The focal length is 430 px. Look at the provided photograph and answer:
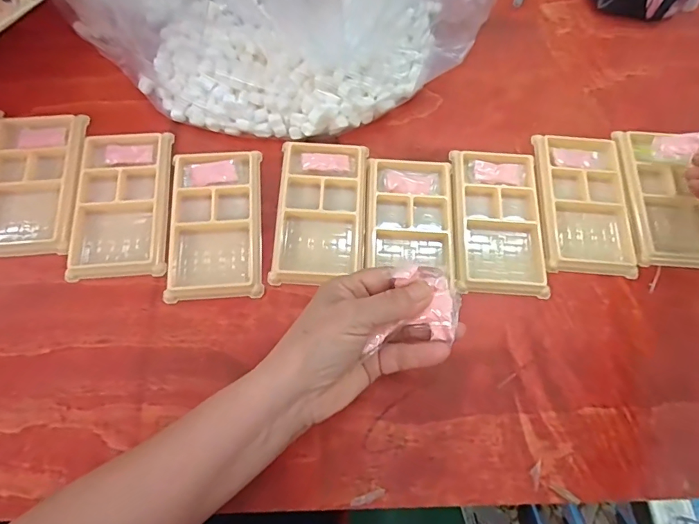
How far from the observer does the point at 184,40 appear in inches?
15.72

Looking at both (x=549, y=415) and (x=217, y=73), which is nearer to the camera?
(x=549, y=415)

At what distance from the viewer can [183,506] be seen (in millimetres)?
246

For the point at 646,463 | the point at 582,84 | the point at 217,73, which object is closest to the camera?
the point at 646,463

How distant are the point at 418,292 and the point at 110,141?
30.9cm

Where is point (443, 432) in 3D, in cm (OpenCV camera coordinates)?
(7.2, 13.0, 33.9)

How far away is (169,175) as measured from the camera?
0.381 metres

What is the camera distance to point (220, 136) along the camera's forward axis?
40.5 cm

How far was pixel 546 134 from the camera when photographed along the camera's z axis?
0.420 metres

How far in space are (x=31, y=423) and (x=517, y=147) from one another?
47.4 cm

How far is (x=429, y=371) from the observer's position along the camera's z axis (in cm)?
35.1

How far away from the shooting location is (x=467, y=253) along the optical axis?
0.384 meters

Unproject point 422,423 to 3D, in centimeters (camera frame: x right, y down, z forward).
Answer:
(5.6, 12.4, 34.0)

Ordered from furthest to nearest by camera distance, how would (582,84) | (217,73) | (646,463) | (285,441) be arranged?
(582,84)
(217,73)
(646,463)
(285,441)

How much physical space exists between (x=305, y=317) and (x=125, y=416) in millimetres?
172

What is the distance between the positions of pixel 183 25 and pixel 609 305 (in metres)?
0.473

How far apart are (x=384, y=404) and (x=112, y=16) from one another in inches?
16.80

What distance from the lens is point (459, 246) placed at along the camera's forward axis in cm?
37.7

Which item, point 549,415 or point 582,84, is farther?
point 582,84

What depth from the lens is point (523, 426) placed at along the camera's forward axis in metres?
0.344

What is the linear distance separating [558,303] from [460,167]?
0.146 meters

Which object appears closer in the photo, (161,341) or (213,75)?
(161,341)

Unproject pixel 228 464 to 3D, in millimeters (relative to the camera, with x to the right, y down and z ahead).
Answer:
(-70, 116, 252)
